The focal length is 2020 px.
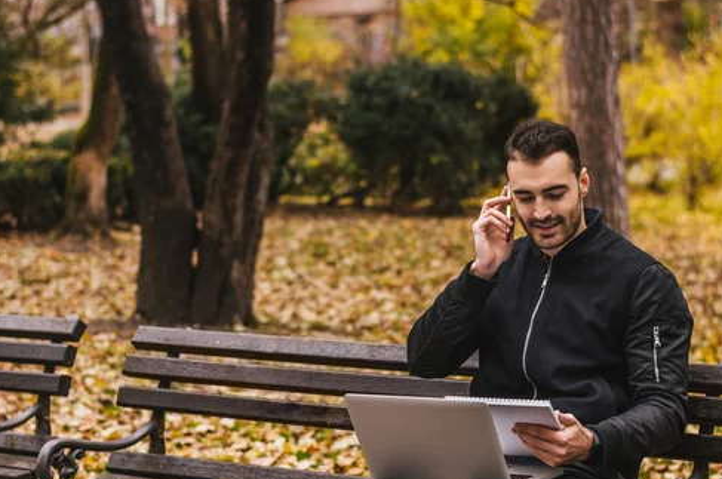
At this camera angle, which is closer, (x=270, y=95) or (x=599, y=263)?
(x=599, y=263)

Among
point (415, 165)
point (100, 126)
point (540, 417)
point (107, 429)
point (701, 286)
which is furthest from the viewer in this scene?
point (415, 165)

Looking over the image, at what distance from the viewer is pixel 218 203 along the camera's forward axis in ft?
49.2

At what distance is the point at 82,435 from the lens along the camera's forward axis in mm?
10934

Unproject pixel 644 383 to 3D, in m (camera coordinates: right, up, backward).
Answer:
(0.78, -0.39, -5.53)

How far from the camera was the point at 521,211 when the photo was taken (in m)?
5.93

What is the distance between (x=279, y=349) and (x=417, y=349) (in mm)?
966

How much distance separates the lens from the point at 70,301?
18.1 meters

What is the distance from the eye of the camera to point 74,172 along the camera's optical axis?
978 inches

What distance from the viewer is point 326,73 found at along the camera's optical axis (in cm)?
5606

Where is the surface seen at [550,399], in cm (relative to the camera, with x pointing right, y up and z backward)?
(54, -45, -573)

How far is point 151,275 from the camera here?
15.2 m

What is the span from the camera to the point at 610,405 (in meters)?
5.67

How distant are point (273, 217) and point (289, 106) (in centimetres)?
259

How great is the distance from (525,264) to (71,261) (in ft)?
52.7

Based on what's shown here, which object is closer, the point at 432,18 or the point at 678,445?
the point at 678,445

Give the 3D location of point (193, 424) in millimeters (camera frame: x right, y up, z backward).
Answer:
(-941, -1042, -11373)

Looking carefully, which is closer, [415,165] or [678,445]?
[678,445]

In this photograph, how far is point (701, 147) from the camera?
32285mm

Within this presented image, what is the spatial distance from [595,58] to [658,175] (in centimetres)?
2154

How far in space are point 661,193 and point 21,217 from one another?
54.1 ft

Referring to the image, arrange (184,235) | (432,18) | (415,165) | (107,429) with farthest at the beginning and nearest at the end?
(432,18)
(415,165)
(184,235)
(107,429)

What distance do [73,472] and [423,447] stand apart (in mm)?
2036
